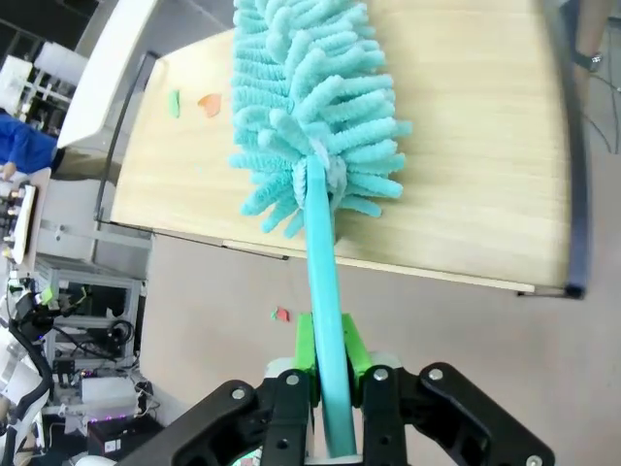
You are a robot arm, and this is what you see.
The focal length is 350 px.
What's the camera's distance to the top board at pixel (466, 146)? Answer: Approx. 17.2 centimetres
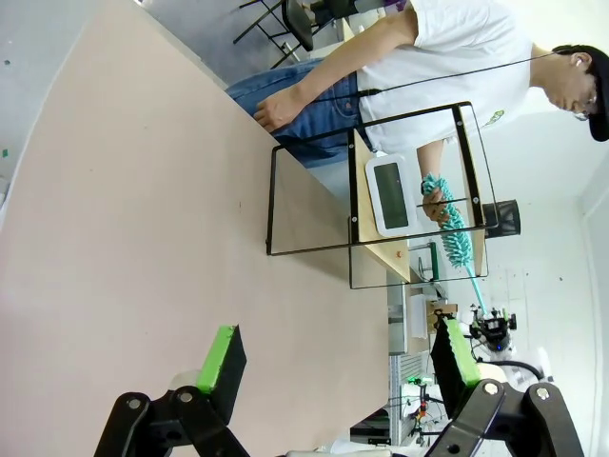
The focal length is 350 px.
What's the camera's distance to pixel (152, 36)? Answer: Approx. 37.4 centimetres
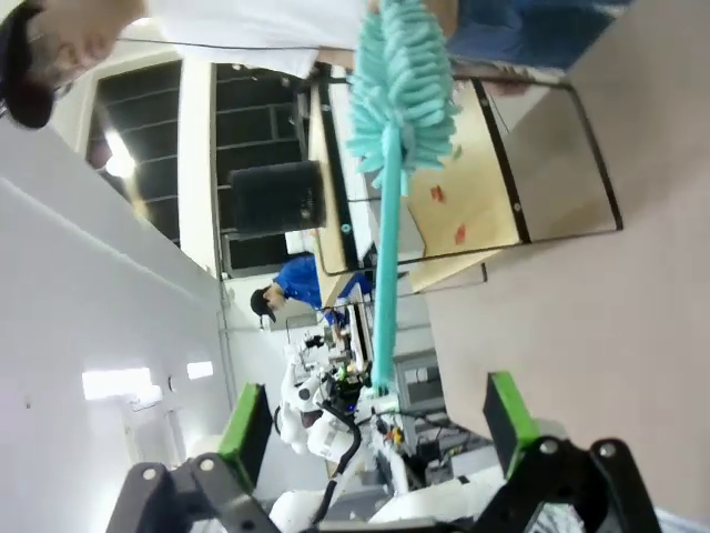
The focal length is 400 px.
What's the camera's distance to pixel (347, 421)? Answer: Approx. 104.7 centimetres
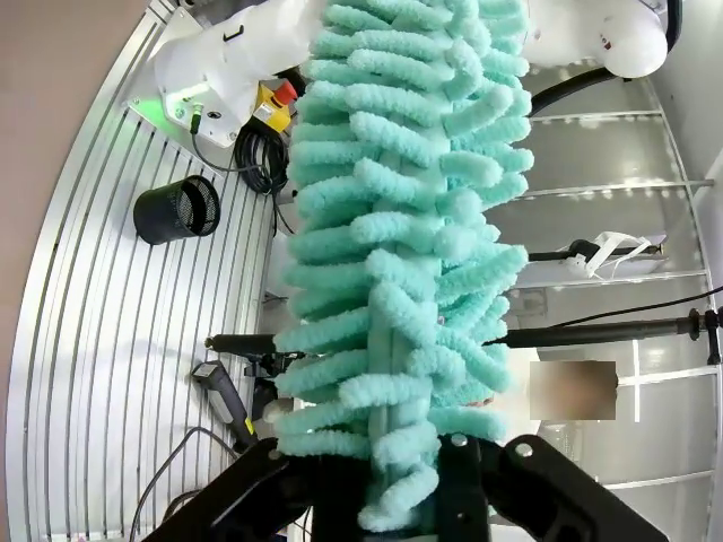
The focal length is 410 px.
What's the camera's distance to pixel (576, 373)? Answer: Approx. 119.4 centimetres
